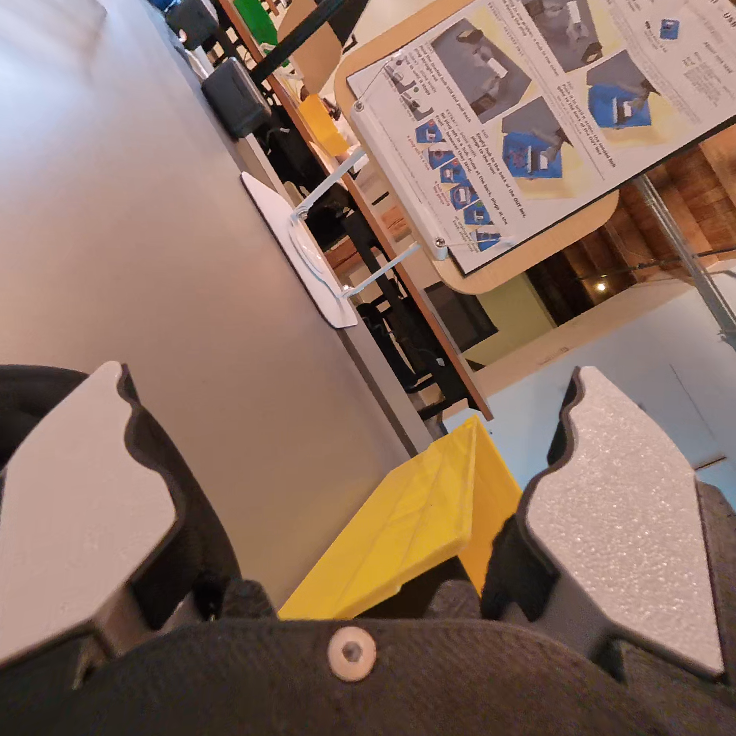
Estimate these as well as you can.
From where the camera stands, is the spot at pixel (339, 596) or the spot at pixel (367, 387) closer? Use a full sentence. Out of the spot at pixel (339, 596) and the spot at pixel (367, 387), closest to the camera is the spot at pixel (339, 596).
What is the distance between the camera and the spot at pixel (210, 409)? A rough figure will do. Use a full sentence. The z-distance from the camera to the spot at pixel (210, 409) is 22 cm.
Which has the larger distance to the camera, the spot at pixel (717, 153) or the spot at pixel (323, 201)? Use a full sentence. From the camera's viewpoint, the farther of the spot at pixel (717, 153) and the spot at pixel (323, 201) is the spot at pixel (717, 153).
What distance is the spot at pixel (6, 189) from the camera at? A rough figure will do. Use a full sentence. The spot at pixel (6, 189) appears at a camera distance of 17 cm.
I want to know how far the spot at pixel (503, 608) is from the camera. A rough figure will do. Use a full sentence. The range from the camera to the spot at pixel (503, 608) is 16 cm.
